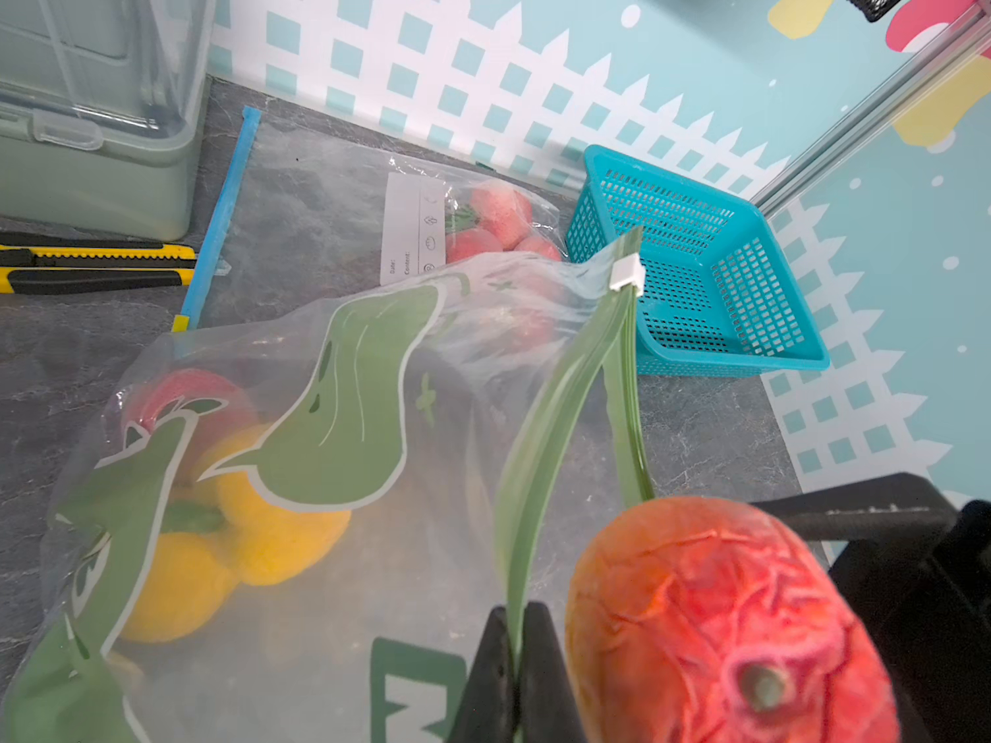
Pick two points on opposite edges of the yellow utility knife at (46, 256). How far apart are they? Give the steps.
Real size ≈ 4.0 cm
Endpoints: (45, 294), (48, 236)
Size in pixels = √((48 − 45)² + (294 − 236)²) = 58 px
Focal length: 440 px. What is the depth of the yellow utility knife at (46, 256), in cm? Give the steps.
Depth = focal length × real size / size in pixels = 440 × 4.0 / 58 = 30.3 cm
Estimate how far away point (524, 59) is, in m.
0.506
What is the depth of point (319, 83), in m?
0.487
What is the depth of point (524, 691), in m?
0.071
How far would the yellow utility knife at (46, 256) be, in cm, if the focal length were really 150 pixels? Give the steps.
Depth = focal length × real size / size in pixels = 150 × 4.0 / 58 = 10.3 cm
